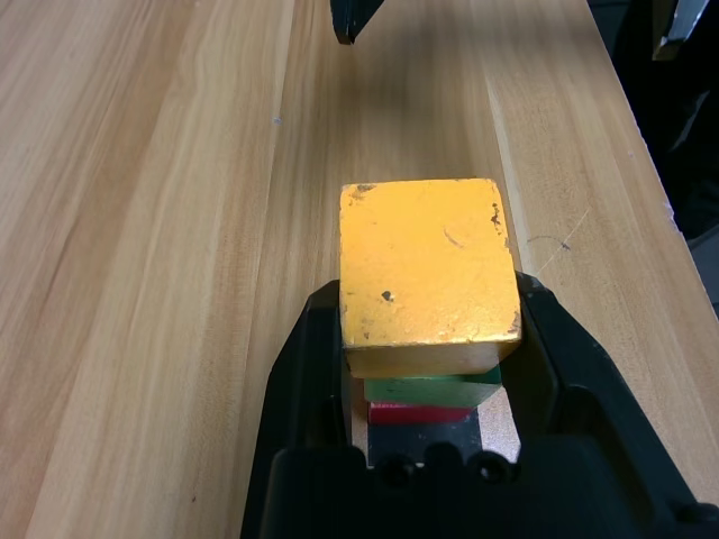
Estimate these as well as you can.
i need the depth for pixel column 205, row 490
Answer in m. 0.180 metres
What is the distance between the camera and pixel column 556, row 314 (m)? 0.100 metres
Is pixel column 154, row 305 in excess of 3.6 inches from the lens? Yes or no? yes
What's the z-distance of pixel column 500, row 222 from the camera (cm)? 10.9 centimetres
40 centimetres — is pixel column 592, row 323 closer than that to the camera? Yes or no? yes
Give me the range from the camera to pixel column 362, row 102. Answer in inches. 11.2 inches
